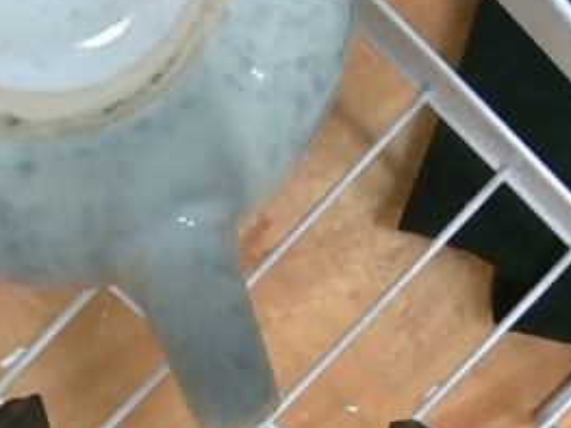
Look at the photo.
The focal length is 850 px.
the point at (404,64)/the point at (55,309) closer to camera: the point at (404,64)
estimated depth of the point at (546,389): 26.0 cm
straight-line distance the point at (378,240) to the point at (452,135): 3.6 cm
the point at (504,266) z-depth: 24.0 cm
